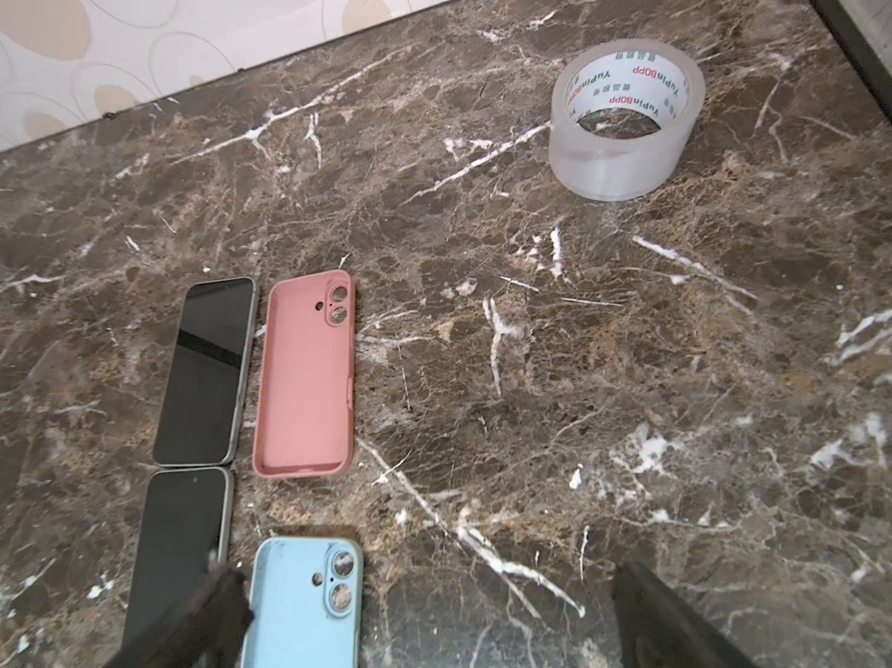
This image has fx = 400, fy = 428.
Query: Whats the length of the pink case @ [302, 446]
(in centimetres) Leave out the unit.
Result: 15.0
Query: How long is the dark phone @ [202, 409] in reality? (in centimetres) Leave out the unit.
Result: 14.6
Query: In this picture, how far from the camera is the pale blue-grey phone case @ [298, 661]? (in centimetres) Leave out the unit.
Result: 24.8
